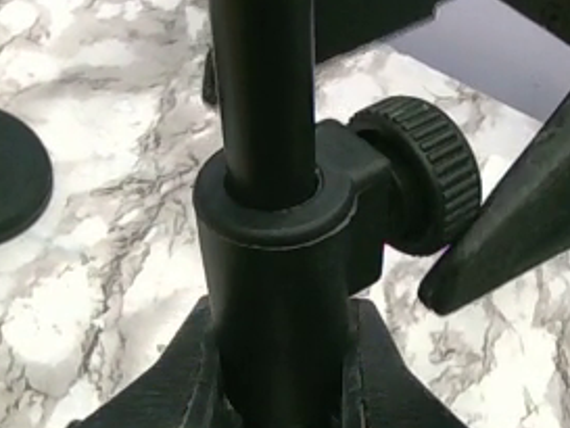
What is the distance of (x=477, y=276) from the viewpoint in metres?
0.117

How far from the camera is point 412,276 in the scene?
21.56 inches

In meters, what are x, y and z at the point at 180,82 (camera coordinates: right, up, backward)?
(-0.077, 0.097, -0.612)

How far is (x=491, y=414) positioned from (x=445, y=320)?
0.068m

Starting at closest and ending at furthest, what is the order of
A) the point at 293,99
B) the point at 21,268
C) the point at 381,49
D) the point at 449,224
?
the point at 293,99
the point at 449,224
the point at 21,268
the point at 381,49

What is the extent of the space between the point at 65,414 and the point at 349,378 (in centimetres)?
34.9

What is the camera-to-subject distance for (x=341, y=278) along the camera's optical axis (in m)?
0.100

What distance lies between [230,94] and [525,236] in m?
0.055

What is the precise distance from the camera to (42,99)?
1.842 feet

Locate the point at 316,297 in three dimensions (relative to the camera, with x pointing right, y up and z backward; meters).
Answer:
(0.004, -0.010, -0.098)

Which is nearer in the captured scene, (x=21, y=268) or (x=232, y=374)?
(x=232, y=374)

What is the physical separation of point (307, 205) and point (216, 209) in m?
0.010

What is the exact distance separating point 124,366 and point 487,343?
0.765 feet

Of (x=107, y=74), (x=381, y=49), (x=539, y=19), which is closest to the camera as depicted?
(x=539, y=19)

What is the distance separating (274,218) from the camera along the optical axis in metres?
0.092

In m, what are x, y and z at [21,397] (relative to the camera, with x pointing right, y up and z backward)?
(-0.133, -0.093, -0.421)

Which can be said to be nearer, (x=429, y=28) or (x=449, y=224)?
(x=449, y=224)

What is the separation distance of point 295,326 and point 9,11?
57.3cm

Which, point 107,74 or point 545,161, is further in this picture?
point 107,74

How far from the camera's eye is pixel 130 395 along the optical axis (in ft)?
0.325

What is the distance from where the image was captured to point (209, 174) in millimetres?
98

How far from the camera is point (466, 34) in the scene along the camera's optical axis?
2.323 ft

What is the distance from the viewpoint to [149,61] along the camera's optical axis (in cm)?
61.6
